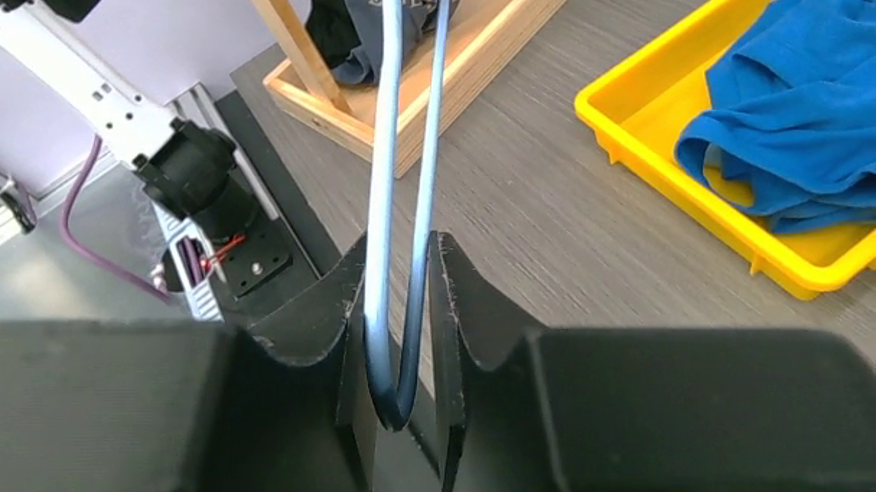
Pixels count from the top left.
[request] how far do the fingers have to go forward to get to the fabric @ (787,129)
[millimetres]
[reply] 197 millimetres
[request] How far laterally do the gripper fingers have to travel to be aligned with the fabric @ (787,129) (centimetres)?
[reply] Right: 26.3 centimetres
